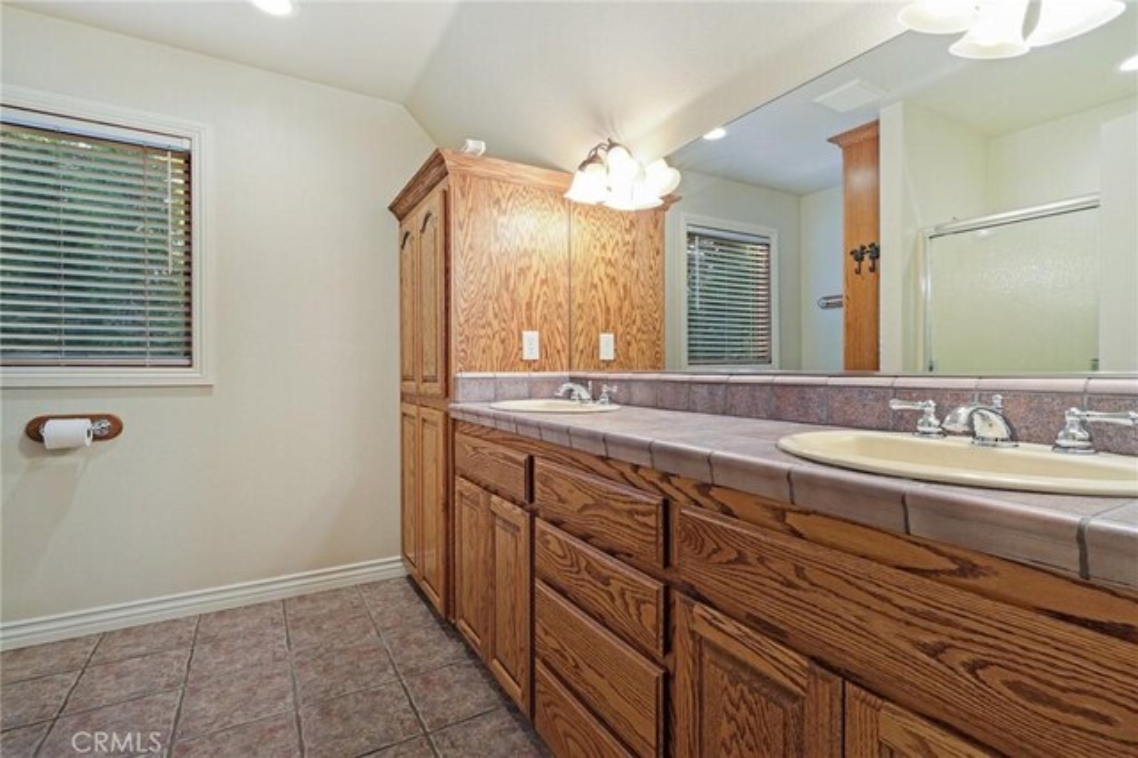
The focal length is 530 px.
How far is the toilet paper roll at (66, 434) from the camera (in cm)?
200.0
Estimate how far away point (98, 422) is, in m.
2.119
